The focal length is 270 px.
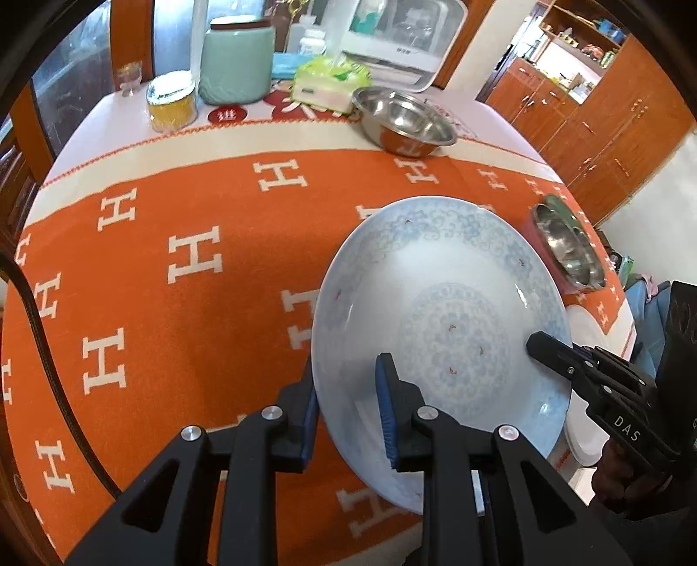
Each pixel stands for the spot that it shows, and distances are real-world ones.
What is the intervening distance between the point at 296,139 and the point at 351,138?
75 mm

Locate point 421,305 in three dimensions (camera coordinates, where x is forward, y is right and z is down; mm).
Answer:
(147, 42, 6)

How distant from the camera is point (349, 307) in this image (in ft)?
0.41

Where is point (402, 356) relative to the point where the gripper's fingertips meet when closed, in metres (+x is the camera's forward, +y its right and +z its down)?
(0.003, 0.029, -0.003)

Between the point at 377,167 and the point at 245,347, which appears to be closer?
the point at 245,347

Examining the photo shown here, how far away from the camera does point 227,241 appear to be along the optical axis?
0.657 feet

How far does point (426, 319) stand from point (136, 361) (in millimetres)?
195

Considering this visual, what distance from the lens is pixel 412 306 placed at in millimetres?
145

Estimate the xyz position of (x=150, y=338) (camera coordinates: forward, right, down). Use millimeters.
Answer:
(152, -139, 31)

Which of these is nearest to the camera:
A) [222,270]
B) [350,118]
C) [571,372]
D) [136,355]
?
[571,372]

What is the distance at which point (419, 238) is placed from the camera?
15.2cm

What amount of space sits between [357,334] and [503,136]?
72.9cm

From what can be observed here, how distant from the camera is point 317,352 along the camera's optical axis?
0.10 metres

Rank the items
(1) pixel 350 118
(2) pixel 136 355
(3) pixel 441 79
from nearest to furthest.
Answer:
1. (2) pixel 136 355
2. (1) pixel 350 118
3. (3) pixel 441 79

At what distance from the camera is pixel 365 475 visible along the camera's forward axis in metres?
0.09

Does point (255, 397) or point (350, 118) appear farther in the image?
point (350, 118)

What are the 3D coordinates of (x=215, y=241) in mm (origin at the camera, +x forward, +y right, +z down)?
(197, -107, -44)

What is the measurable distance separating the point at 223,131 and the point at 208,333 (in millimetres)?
251

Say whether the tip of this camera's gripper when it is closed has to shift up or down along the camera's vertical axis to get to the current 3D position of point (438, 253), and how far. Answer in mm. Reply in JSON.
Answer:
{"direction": "up", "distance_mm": 61}

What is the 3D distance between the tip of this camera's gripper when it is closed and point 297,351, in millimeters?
60

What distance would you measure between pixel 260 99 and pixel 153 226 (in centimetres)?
26.7

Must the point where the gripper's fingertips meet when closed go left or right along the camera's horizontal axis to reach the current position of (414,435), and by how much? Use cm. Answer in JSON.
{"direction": "right", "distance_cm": 2.1}

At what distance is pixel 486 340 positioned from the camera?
0.15 m

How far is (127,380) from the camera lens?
0.440 ft

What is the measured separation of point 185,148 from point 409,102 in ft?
1.06

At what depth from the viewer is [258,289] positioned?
191 millimetres

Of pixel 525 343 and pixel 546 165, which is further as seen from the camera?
pixel 546 165
